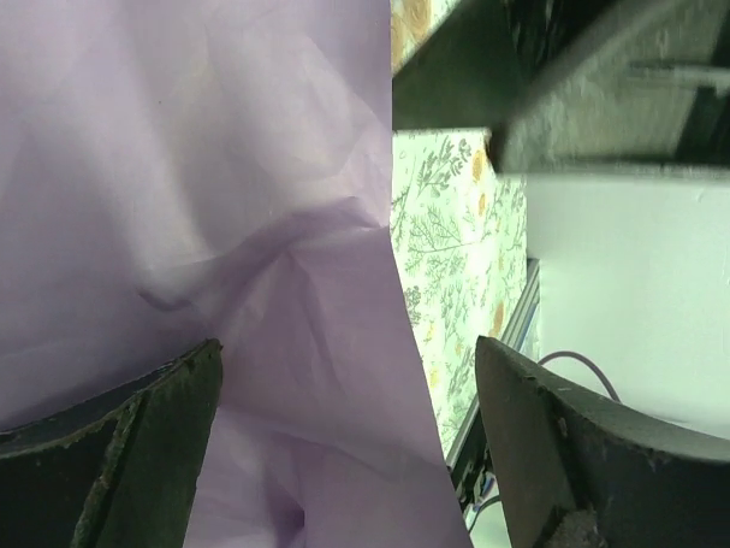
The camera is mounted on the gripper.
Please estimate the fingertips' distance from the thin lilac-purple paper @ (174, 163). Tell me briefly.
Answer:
I estimate 79 millimetres.
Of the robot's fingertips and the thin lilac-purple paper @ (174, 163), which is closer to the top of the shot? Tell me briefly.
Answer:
The thin lilac-purple paper @ (174, 163) is nearer the top of the shot than the robot's fingertips.
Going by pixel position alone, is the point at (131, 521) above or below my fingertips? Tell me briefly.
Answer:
In the photo, the point at (131, 521) is below the fingertips.
